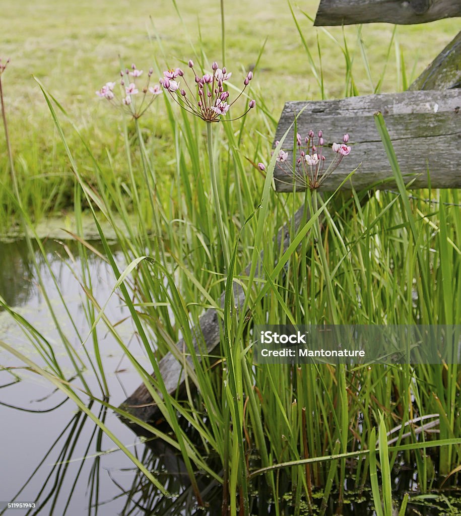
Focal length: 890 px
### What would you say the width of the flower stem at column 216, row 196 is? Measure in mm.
6 mm

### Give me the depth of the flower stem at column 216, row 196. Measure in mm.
930 mm

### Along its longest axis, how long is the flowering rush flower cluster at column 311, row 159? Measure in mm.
108 mm

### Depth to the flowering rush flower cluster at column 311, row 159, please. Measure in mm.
993 mm

